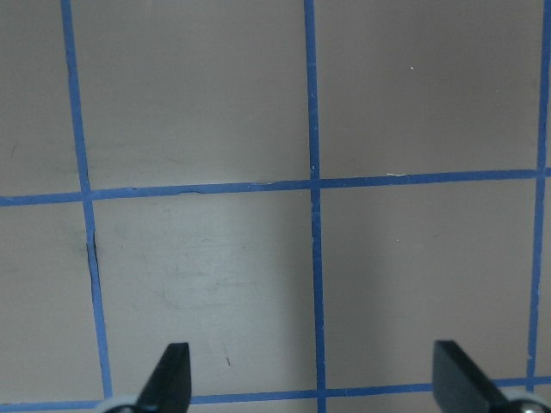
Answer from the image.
The difference in camera distance, pixel 211,308 minus pixel 479,391, is 327mm.
In this image, the depth of pixel 118,214 is roughly 423mm.
In this image, the depth of pixel 6,297 is roughly 433mm.
From the viewpoint of this photo, pixel 17,138 is 410mm away.
